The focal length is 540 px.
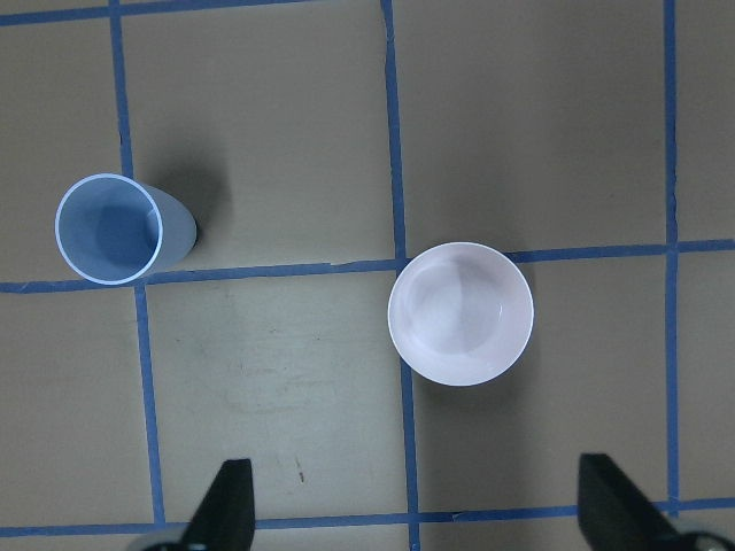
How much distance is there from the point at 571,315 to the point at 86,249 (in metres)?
0.41

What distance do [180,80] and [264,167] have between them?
0.10 meters

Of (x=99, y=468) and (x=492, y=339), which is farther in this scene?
(x=99, y=468)

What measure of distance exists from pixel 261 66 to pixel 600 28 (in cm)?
29.4

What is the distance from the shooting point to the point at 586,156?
1.557 ft

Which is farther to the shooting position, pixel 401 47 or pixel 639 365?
pixel 639 365

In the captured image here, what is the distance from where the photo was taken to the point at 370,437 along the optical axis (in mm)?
509

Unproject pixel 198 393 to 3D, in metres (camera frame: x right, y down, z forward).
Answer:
(-0.170, 0.114, 0.510)

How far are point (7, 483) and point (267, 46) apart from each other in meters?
0.49

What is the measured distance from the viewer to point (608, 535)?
0.12 metres

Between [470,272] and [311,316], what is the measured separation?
15.1 centimetres

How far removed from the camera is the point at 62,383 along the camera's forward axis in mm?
514

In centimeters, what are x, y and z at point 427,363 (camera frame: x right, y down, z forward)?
(4.5, 7.9, 47.3)

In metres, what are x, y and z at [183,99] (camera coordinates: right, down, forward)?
(-0.172, -0.155, 0.478)

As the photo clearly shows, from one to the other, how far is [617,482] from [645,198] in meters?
0.42

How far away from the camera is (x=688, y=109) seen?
465 millimetres

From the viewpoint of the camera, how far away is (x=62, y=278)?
0.50 metres

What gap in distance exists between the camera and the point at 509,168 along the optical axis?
478 millimetres

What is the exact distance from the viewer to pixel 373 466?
0.51m

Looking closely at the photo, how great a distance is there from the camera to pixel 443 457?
0.51 meters

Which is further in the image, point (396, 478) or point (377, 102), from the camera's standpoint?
point (396, 478)
